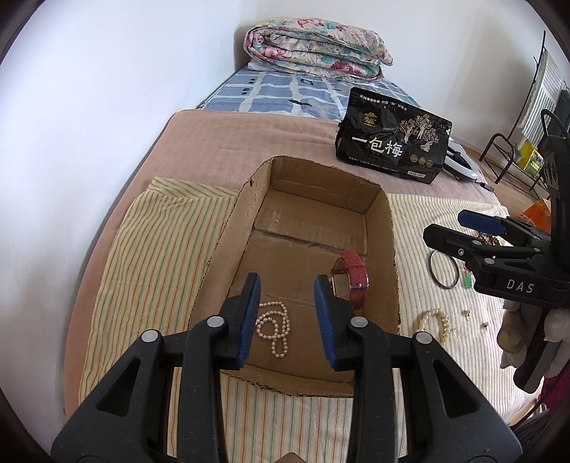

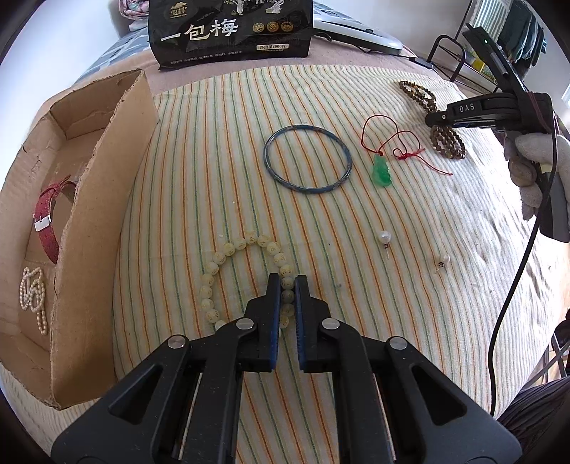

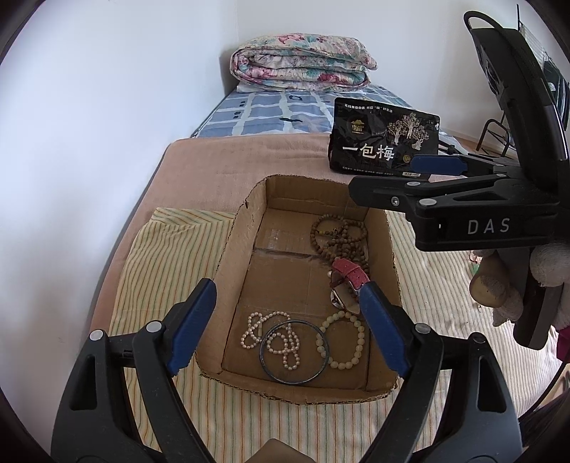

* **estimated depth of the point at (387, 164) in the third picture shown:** 15.8 inches.
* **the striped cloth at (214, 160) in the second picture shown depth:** 6.3 inches.
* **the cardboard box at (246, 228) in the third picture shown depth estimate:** 10.8 inches.
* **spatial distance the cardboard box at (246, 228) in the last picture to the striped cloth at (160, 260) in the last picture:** 5.5 inches.
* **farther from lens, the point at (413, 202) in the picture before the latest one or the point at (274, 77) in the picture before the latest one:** The point at (274, 77) in the picture before the latest one.
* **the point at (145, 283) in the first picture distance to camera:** 8.7 inches.
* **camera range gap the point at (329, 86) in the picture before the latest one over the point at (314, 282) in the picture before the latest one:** 3.5 inches.
